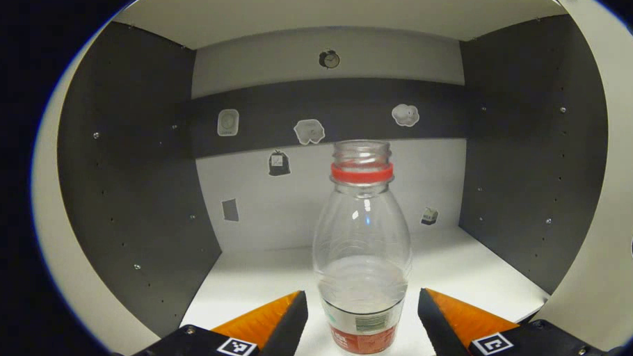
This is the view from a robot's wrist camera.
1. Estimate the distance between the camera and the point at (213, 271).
33.3cm
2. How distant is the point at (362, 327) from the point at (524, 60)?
39.7cm
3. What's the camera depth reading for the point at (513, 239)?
22.3cm
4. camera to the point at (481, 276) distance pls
22.7cm
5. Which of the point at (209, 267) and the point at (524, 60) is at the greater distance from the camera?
the point at (209, 267)
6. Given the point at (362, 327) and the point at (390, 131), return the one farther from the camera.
the point at (390, 131)
